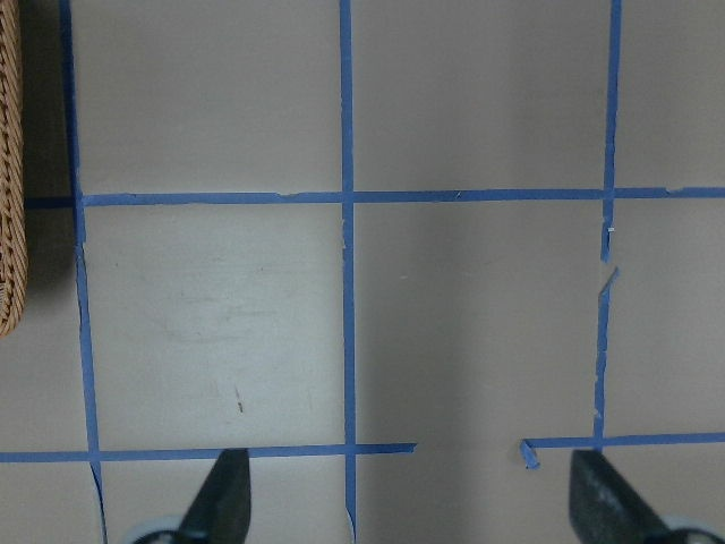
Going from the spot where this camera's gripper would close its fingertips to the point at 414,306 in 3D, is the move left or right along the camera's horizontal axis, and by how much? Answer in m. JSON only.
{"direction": "right", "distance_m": 0.033}

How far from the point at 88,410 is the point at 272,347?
0.593 feet

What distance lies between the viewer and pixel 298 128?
46.7 centimetres

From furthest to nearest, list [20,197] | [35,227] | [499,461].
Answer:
[499,461] > [35,227] > [20,197]

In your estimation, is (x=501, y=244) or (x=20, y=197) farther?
(x=501, y=244)

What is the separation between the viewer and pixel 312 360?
49.2 cm

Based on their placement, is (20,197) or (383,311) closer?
(20,197)

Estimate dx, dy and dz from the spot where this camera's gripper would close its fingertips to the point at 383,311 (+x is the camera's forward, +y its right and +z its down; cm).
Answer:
(32.9, 0.4, -2.3)

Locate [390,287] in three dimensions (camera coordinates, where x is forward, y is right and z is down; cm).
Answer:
(48.6, 2.3, 1.2)

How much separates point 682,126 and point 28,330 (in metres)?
0.626

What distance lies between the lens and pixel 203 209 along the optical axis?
472 millimetres

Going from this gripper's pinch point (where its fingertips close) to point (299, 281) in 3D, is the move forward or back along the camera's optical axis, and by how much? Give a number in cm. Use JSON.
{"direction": "forward", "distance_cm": 32.2}

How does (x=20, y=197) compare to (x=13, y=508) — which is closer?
(x=20, y=197)

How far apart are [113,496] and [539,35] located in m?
0.579

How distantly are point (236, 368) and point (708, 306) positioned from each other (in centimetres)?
45.2

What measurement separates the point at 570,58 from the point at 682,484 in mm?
427

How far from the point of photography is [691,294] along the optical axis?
0.499 m

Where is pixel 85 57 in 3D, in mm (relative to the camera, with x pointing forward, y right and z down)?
(452, -242, -187)

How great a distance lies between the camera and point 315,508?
1.667 ft

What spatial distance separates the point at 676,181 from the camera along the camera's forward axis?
0.486 metres

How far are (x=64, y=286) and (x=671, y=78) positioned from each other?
1.906ft

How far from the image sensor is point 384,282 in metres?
0.486

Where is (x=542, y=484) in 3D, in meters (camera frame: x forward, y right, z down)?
(0.515, 0.173, 0.206)

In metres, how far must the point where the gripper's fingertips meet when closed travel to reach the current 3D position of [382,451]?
0.362

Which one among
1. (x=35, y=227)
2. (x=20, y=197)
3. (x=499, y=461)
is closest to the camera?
(x=20, y=197)

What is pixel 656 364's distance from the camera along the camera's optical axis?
1.659 ft

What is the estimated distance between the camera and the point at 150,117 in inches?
18.12
